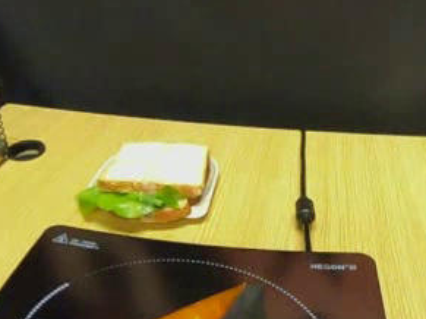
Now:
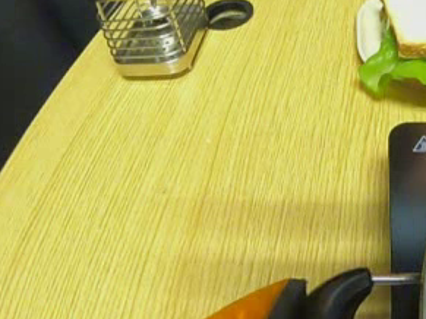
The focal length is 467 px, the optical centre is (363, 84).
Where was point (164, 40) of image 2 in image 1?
out of view
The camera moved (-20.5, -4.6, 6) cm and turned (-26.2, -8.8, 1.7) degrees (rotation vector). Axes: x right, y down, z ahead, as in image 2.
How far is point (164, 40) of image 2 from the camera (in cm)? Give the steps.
Same point in image 1: out of view, so can't triangulate
Depth: about 38.5 cm
